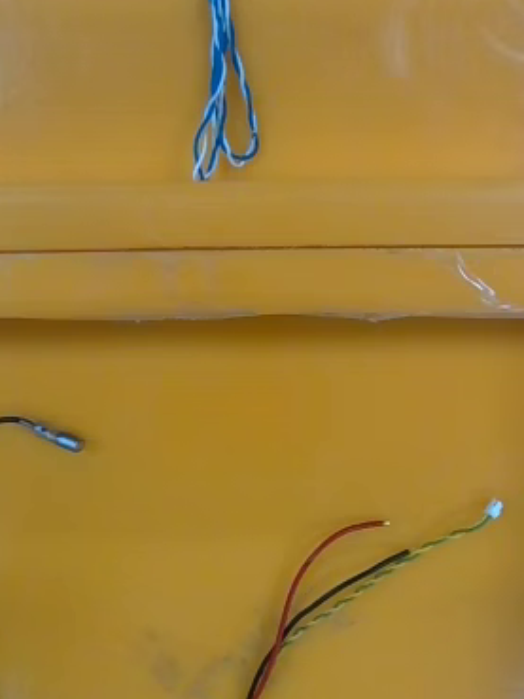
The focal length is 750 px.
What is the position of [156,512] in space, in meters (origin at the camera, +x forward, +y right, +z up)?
(0.254, -0.037, -0.057)

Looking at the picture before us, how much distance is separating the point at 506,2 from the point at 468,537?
0.169 metres

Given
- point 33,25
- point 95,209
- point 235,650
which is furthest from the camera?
point 235,650

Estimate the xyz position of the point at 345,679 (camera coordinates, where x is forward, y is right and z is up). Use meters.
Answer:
(0.263, 0.031, -0.121)

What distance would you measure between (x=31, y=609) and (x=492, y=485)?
169 mm

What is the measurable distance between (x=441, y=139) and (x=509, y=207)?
0.072m

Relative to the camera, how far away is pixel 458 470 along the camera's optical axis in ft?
0.835

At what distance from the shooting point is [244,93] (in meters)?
0.238

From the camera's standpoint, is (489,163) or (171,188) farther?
(489,163)

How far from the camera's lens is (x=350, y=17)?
23.7 cm

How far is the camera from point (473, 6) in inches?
9.33

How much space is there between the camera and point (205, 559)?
0.256 metres

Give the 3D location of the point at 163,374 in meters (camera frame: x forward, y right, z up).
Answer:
(0.248, -0.033, -0.009)

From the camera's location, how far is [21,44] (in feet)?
0.774

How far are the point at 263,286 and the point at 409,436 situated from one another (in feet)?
0.322

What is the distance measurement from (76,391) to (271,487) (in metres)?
0.073

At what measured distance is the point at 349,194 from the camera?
177 mm

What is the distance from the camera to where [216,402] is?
0.820ft

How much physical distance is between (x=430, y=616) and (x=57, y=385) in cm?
15.4

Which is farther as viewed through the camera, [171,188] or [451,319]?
[451,319]

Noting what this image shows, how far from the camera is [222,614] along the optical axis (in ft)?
0.850

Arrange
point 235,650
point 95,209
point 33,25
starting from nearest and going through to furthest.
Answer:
point 95,209 < point 33,25 < point 235,650
